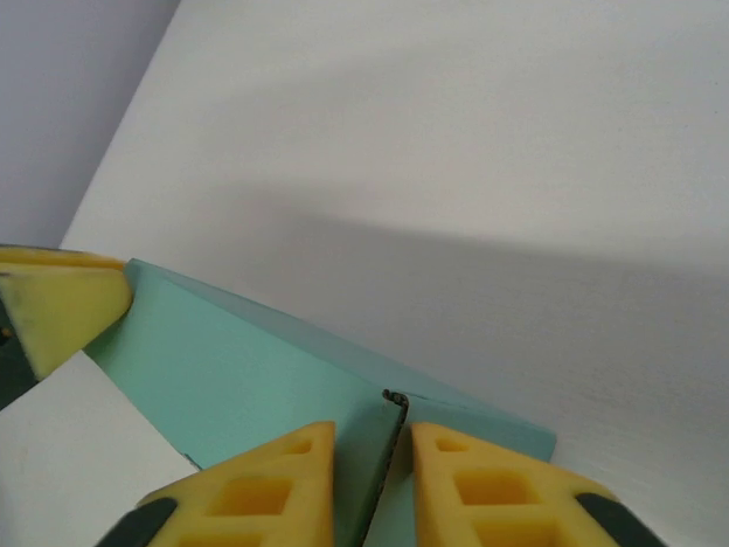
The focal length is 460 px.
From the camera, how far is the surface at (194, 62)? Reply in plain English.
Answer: The distance between the camera and the surface at (194, 62) comes out to 531 mm.
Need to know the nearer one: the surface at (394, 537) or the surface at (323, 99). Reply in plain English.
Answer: Depth-wise, of the surface at (394, 537) and the surface at (323, 99), the nearer is the surface at (394, 537).
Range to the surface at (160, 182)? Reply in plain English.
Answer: The distance between the lens and the surface at (160, 182) is 455 mm.
